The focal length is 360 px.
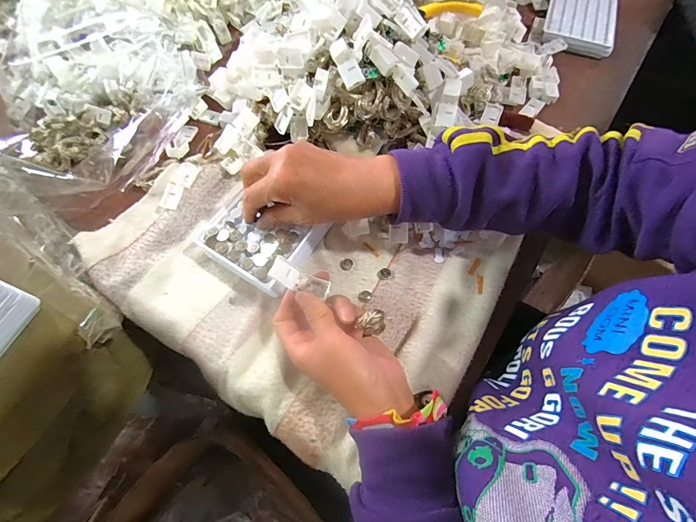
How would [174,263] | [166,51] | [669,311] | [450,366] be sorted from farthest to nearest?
[166,51] > [174,263] > [450,366] > [669,311]

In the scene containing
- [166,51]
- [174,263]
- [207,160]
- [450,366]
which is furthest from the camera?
[166,51]

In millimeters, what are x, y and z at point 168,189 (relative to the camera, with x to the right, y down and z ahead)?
(-193, -77, 382)

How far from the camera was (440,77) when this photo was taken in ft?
1.25

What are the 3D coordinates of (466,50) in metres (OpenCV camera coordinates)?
(0.164, -0.291, 0.497)

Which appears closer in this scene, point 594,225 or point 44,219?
point 594,225

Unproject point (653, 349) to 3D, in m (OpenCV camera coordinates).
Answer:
(0.172, 0.050, 0.202)

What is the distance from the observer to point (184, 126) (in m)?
0.45

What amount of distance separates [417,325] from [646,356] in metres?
0.17

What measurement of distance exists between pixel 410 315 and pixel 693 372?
0.20 m

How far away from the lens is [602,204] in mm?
284

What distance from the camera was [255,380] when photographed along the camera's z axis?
31.0 centimetres

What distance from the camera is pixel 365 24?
0.33m

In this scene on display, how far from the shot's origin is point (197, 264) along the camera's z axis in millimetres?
360

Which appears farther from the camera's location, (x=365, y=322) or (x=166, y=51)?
(x=166, y=51)

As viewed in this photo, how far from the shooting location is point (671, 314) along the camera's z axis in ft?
0.65

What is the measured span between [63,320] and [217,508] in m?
0.56

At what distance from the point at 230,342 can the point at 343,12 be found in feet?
1.13

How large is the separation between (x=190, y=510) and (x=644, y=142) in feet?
2.74

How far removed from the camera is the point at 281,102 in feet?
1.22

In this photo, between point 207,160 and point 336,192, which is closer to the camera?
point 336,192

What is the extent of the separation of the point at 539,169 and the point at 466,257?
0.11 m

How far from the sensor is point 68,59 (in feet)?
1.57
